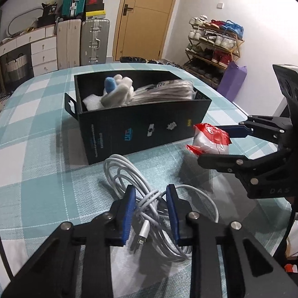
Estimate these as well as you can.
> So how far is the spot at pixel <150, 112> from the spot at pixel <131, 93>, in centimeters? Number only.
5.9
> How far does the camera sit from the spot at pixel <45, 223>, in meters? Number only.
0.101
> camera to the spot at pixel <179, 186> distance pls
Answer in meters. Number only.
0.161
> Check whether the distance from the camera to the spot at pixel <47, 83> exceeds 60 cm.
no
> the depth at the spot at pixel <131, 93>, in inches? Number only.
7.3
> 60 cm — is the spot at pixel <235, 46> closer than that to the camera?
no
